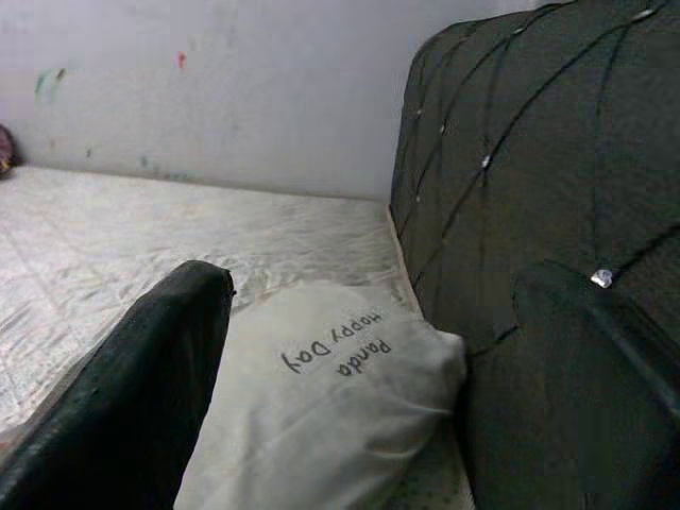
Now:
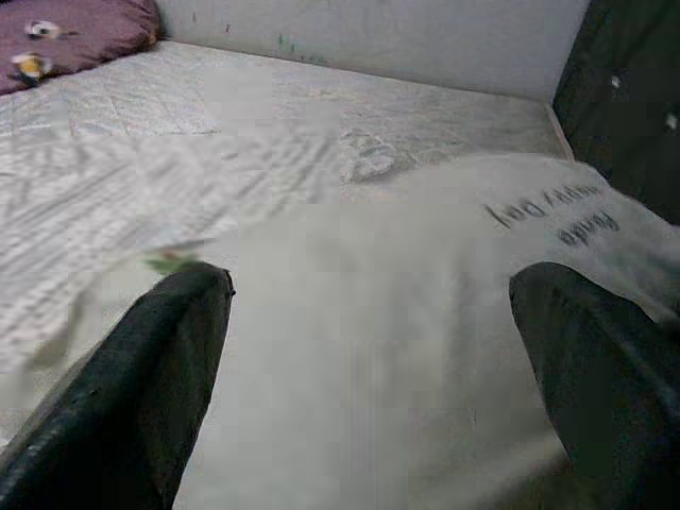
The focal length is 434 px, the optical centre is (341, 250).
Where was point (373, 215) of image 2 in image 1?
hidden
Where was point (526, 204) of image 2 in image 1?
[314, 345]
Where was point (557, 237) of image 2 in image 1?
[335, 371]
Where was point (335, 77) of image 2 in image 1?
[198, 194]
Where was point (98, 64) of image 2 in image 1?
out of view
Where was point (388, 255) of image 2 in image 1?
hidden
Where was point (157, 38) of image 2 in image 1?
[11, 165]
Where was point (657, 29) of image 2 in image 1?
[430, 166]
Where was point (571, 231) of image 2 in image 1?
[348, 363]
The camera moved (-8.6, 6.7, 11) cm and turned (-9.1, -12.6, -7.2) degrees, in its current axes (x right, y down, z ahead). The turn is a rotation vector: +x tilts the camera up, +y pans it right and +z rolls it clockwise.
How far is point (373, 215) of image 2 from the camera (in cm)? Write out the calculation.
In image 1: hidden, so can't triangulate
Depth ~ 33.5 cm
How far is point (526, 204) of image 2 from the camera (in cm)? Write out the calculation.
In image 1: (314, 345)
Lens distortion: small
Without the rotation = (314, 345) rotated by (9.1, 12.6, 7.2) degrees = (402, 277)
Shift in x = 402 - 526 = -124 px
Pixels from centre = 402 - 341 = 61 px
Depth = (focal length * move right - pixels from centre * move ahead) / shift = (434 * (-8.6) - 61 * 11) / (-124) = (-3732.4 - 671) / (-124) = -4403.4 / (-124) = 35.5 cm
